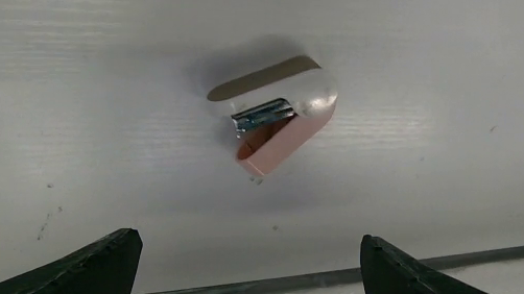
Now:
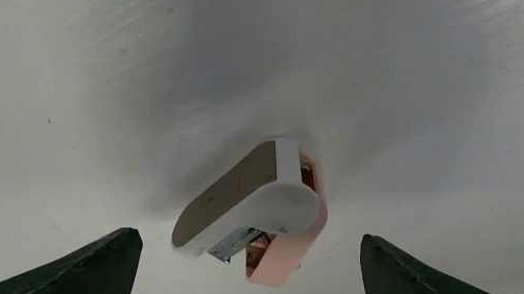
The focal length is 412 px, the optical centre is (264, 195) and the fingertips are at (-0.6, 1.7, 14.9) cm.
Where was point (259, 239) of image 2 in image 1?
[283, 114]
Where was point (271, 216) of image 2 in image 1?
[304, 97]
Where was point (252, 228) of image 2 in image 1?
[287, 102]
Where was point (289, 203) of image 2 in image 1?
[321, 90]
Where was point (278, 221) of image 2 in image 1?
[306, 103]
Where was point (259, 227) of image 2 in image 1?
[291, 103]
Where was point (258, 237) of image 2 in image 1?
[284, 112]
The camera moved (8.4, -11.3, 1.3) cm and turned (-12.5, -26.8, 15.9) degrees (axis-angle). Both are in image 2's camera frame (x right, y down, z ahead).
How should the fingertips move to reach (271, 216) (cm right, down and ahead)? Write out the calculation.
In image 1: (304, 97)
Lens distortion: small
With the camera's turn undone = (304, 97) rotated by (12.5, 26.8, -15.9) degrees = (483, -72)
Disparity in y = -72 - 216 = -288 px
Pixels from centre = -72 - 195 = -267 px
Depth = (focal length * move down - pixels from centre * move ahead) / disparity = (412 * (-11.3) - (-267) * 1.3) / (-288) = (-4655.6 - (-347.1)) / (-288) = -4308.5 / (-288) = 15.0 cm
Right of the camera = (x - centre x) * depth / focal length = (271 - 264) * 15.0 / 412 = 0.3 cm
Down from the camera = (y - centre y) * depth / focal length = (216 - 195) * 15.0 / 412 = 0.8 cm
Offset = (right, down, depth) - fingertips = (0.3, 0.8, 15.0) - (-0.6, 1.7, 14.9) = (0.9, -0.9, 0.1) cm
Is that point where the fingertips would close? maybe
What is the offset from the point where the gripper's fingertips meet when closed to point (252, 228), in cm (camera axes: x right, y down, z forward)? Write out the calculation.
In image 1: (287, 102)
Lens distortion: small
With the camera's turn undone = (287, 102) rotated by (12.5, 26.8, -15.9) degrees = (462, -55)
Disparity in y = -55 - 228 = -283 px
Pixels from centre = -55 - 195 = -250 px
Depth = (focal length * move down - pixels from centre * move ahead) / disparity = (412 * (-11.3) - (-250) * 1.3) / (-283) = (-4655.6 - (-325)) / (-283) = -4330.6 / (-283) = 15.3 cm
Right of the camera = (x - centre x) * depth / focal length = (252 - 264) * 15.3 / 412 = -0.4 cm
Down from the camera = (y - centre y) * depth / focal length = (228 - 195) * 15.3 / 412 = 1.2 cm
Offset = (right, down, depth) - fingertips = (-0.4, 1.2, 15.3) - (-0.6, 1.7, 14.9) = (0.2, -0.5, 0.4) cm
Is that point where the fingertips would close? maybe
